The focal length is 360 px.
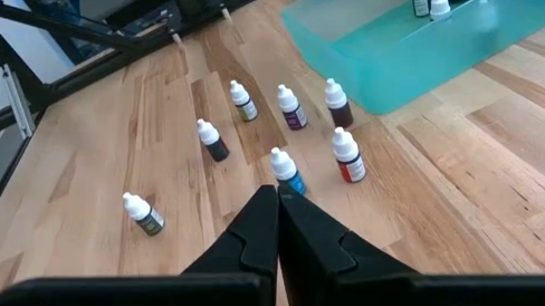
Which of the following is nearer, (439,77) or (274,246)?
(274,246)

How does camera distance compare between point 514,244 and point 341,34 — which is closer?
point 514,244

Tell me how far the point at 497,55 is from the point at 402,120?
0.110m

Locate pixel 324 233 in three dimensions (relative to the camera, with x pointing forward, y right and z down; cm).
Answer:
(7.4, 1.0, 1.6)

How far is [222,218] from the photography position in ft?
1.036

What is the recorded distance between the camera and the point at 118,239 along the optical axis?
34.3cm

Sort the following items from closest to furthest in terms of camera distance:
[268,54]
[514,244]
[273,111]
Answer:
[514,244] < [273,111] < [268,54]

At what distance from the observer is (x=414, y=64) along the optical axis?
1.066 feet

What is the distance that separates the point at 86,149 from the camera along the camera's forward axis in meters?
0.508

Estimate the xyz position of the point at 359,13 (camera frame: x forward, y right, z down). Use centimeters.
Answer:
(46.7, 11.1, -17.9)

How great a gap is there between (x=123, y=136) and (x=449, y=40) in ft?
1.342

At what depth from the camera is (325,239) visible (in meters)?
0.071

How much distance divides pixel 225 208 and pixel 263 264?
0.877 feet

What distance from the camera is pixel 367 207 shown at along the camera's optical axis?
10.75 inches

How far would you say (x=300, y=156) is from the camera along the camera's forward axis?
33.5 centimetres

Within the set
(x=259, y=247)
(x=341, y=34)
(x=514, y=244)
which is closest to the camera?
(x=259, y=247)

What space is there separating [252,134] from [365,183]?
142 mm

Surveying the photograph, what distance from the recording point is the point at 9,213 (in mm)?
455

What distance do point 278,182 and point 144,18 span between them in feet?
2.407

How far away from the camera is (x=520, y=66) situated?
0.318 meters

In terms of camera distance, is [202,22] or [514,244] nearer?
[514,244]

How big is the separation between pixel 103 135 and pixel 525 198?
0.501 meters

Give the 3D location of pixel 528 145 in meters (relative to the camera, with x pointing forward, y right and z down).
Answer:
(0.263, 0.177, -0.005)
